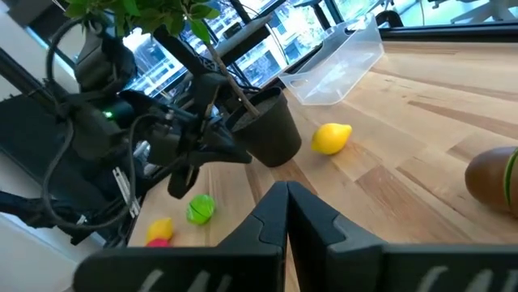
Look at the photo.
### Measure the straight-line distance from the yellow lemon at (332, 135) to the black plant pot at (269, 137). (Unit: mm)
Around 96 millimeters.

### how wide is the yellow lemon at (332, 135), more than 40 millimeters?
Yep

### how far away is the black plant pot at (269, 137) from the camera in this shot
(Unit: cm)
That's 41.2 centimeters.

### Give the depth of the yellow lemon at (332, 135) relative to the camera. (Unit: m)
Around 0.380 meters.

